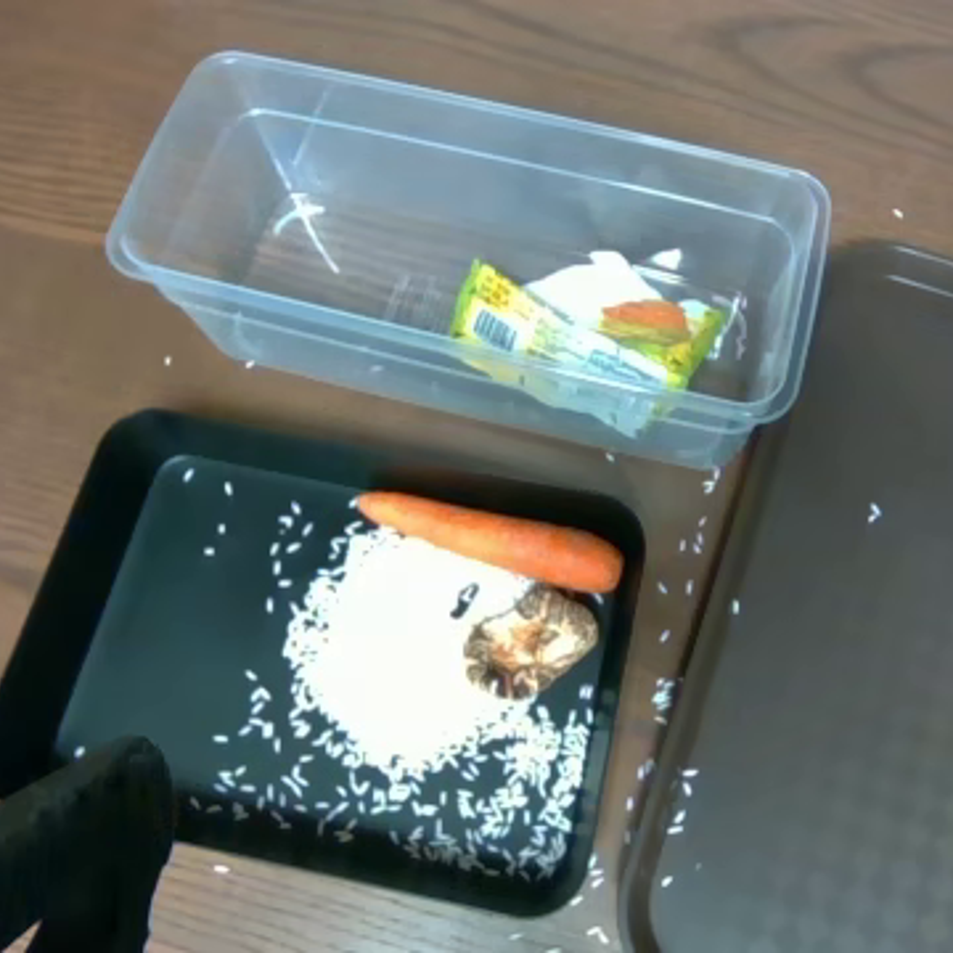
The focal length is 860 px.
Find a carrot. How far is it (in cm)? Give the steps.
Pixel: (557, 554)
Edge pixels: (366, 515), (619, 569)
Size in pixels = √((619 − 366)² + (569 − 515)²) = 259 px
Physical size ≈ 13.0 cm
Depth = focal length × physical size / size in pixels = 860 × 13.0 / 259 = 43.2 cm
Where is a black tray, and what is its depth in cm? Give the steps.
Pixel: (149, 626)
Edge pixels: (41, 590), (612, 717)
Size in pixels = √((612 − 41)² + (717 − 590)²) = 585 px
Physical size ≈ 27.5 cm
Depth = focal length × physical size / size in pixels = 860 × 27.5 / 585 = 40.4 cm
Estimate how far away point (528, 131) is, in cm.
41.9
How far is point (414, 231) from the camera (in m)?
0.50
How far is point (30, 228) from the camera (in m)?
0.50
